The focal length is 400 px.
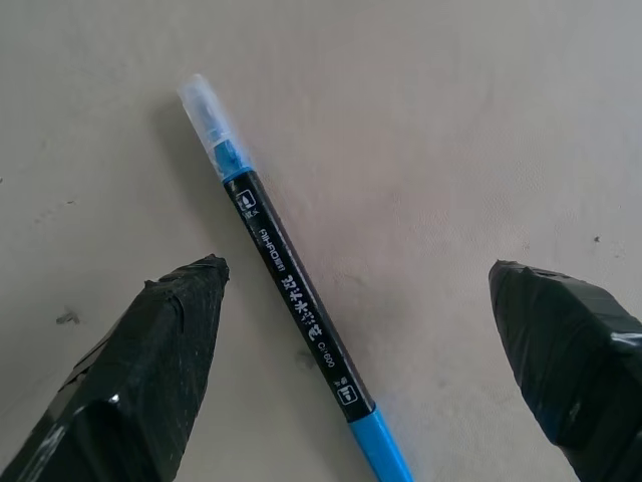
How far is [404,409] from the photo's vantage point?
0.12 meters

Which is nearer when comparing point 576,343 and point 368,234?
point 576,343

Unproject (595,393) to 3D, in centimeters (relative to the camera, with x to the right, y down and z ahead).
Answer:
(4.5, 2.4, 6.3)

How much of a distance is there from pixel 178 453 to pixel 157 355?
0.02 meters

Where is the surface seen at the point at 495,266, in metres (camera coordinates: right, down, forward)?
(0.050, 0.007, 0.111)

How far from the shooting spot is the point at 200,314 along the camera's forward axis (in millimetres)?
83

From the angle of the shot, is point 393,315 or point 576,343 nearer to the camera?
point 576,343

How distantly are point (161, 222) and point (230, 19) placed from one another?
6.7cm

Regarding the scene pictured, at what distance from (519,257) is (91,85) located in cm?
14.4

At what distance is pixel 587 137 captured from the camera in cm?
12.0

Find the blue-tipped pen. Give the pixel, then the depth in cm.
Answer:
[292, 291], 11.8 cm

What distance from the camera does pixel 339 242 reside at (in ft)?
0.40

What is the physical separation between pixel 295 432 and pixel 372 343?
37 mm

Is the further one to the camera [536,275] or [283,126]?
[283,126]

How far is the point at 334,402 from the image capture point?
12.3cm

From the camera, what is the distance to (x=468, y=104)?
12.1cm

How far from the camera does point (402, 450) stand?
0.12 metres

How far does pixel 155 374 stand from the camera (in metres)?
0.06
